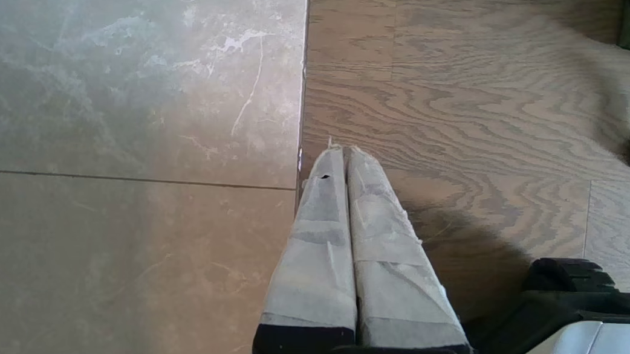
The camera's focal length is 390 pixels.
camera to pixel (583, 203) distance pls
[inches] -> 23.3 in
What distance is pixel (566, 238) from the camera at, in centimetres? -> 59.6 cm
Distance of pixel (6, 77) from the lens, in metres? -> 0.596 m
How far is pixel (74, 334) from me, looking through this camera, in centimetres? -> 61.1 cm
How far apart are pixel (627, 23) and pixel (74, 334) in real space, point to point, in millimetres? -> 960 mm
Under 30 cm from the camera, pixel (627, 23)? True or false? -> false
